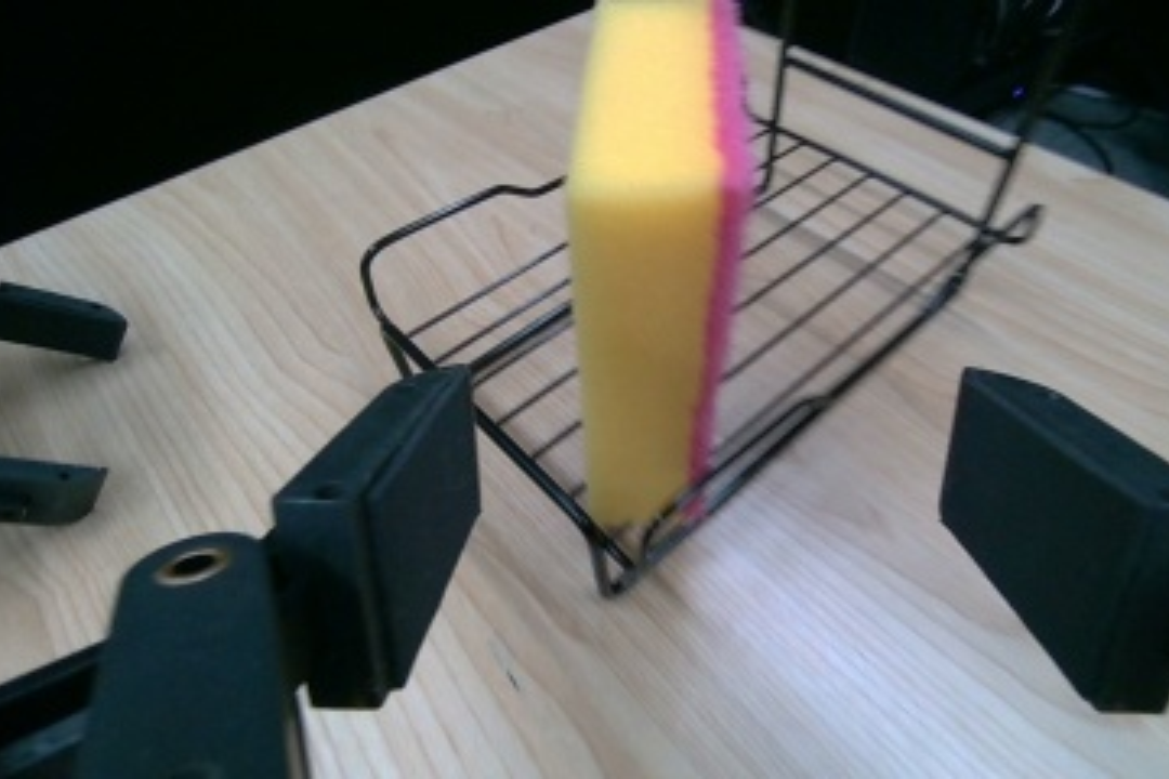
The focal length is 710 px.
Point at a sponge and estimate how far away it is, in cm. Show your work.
Position in the image: (657, 186)
Edges: (573, 264), (735, 264)
Apparent size = 735 − 573 = 162 px
Physical size ≈ 2.7 cm
Distance = focal length × physical size ÷ apparent size = 710 × 2.7 ÷ 162 = 11.8 cm
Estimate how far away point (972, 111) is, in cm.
150.2
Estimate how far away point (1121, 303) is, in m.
0.285
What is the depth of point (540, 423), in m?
0.258
